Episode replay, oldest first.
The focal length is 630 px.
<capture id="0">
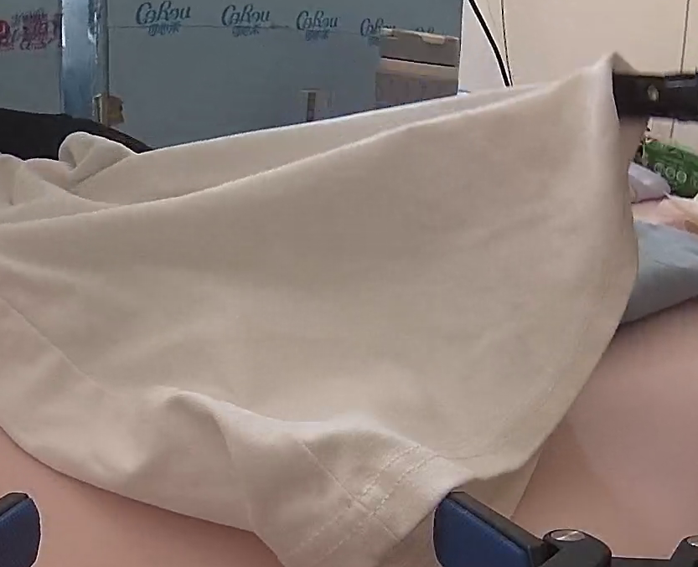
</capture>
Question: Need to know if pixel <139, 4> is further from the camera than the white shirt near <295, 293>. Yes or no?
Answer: Yes

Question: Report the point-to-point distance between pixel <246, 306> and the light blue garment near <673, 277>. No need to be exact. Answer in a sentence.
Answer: Going straight from pixel <246, 306> to the light blue garment near <673, 277> covers 319 millimeters.

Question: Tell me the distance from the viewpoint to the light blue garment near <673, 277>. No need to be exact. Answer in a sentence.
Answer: The camera depth at the light blue garment near <673, 277> is 390 millimeters.

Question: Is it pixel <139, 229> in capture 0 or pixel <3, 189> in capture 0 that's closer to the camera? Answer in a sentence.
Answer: Of pixel <139, 229> in capture 0 and pixel <3, 189> in capture 0, nearest the camera position is pixel <139, 229> in capture 0.

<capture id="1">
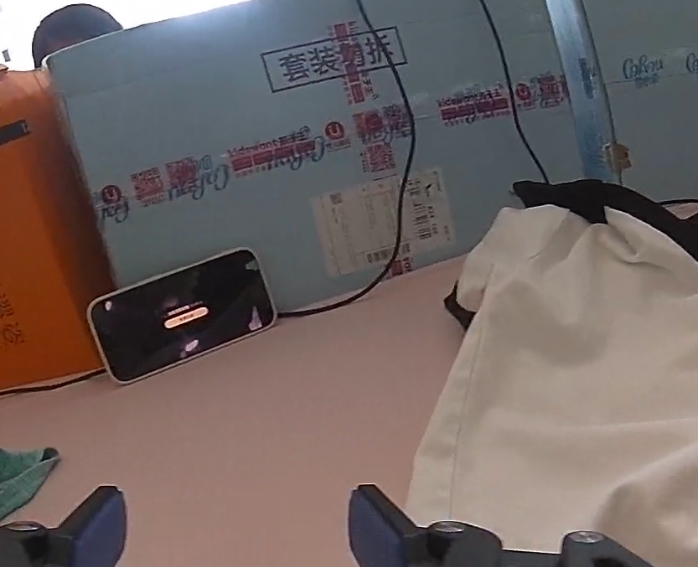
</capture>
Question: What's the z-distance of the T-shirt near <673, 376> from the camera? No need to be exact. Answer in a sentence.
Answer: The T-shirt near <673, 376> appears at a camera distance of 291 millimeters.

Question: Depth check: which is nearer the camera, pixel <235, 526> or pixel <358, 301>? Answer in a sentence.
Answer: Of pixel <235, 526> and pixel <358, 301>, the lower depth value goes to pixel <235, 526>.

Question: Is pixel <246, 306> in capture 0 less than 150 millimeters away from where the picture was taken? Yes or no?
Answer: No

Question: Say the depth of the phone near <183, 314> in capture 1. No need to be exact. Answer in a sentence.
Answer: As far as I can tell, the phone near <183, 314> in capture 1 is 499 millimeters from the camera.

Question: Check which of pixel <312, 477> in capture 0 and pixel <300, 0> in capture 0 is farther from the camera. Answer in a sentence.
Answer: Of pixel <312, 477> in capture 0 and pixel <300, 0> in capture 0, the more remote from the camera is pixel <300, 0> in capture 0.

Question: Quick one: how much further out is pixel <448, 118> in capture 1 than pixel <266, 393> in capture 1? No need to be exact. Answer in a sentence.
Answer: The camera's distance to pixel <448, 118> in capture 1 is greater than its distance to pixel <266, 393> in capture 1 by 163 millimeters.

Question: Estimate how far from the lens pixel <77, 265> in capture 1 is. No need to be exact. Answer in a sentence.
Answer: The range from the camera to pixel <77, 265> in capture 1 is 516 millimeters.

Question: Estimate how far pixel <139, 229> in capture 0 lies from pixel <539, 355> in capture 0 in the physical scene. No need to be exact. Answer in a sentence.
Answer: The segment joining pixel <539, 355> in capture 0 and pixel <139, 229> in capture 0 has a length of 141 millimeters.

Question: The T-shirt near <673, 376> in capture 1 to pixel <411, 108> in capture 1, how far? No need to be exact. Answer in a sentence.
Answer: Measured in 3D, the distance from the T-shirt near <673, 376> in capture 1 to pixel <411, 108> in capture 1 is 351 millimeters.

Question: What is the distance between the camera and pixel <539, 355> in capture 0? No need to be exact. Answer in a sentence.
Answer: The z-distance from the camera to pixel <539, 355> in capture 0 is 186 millimeters.

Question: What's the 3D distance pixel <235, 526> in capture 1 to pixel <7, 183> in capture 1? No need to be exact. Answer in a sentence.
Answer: Measured in 3D, the distance from pixel <235, 526> in capture 1 to pixel <7, 183> in capture 1 is 366 millimeters.

